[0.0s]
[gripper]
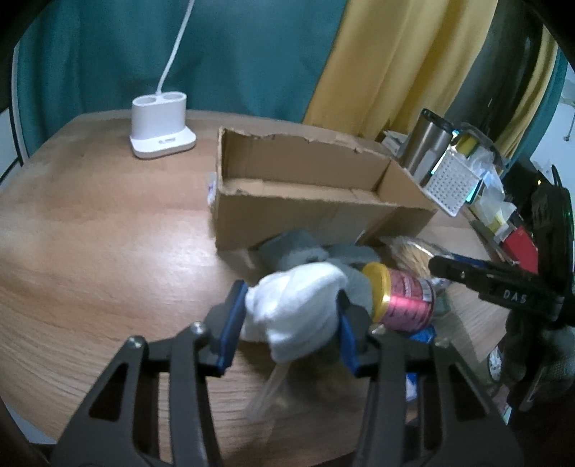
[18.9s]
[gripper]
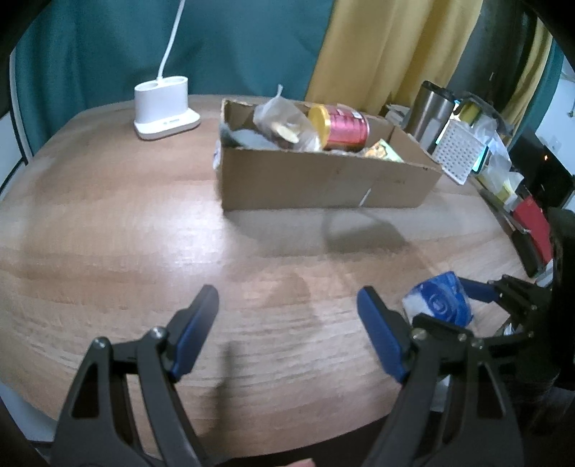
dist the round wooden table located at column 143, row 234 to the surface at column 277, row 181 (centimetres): 12.6
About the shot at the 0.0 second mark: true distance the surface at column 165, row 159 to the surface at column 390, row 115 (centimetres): 62.8
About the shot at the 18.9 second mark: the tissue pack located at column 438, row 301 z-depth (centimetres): 14.8
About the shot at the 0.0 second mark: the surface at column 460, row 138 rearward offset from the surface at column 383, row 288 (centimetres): 19.7
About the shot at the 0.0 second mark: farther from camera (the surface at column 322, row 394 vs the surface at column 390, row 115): surface at column 390, row 115
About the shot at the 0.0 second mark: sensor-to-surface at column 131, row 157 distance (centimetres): 24.8
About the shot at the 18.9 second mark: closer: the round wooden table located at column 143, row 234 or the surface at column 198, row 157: round wooden table located at column 143, row 234
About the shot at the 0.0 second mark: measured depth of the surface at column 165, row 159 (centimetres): 26.5
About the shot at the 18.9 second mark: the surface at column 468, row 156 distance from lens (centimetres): 32.0
